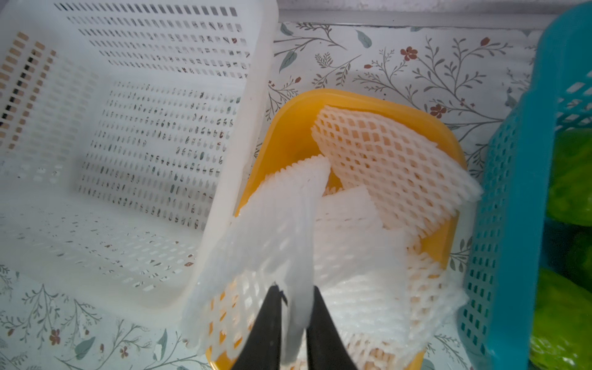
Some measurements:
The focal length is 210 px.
1. Range to the yellow tub near (288,128)?
Approximately 0.210 metres
2. Range to the surface at (512,207)?
Approximately 0.114 metres
3. Range to the surface at (519,150)?
Approximately 0.119 metres
4. Range to the surface at (470,190)?
Approximately 0.136 metres
